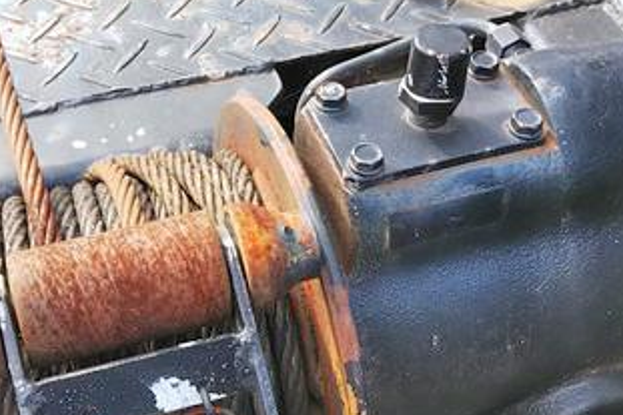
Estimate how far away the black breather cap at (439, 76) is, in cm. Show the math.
Edges: (450, 23), (424, 128)
True span ~ 5.4 cm
Apparent span = sqrt((450 - 424)**2 + (128 - 23)**2) = 108 px
Focal length ~ 1110 px
Depth = focal length * true span / apparent span = 1110 * 5.4 / 108 = 55.5 cm
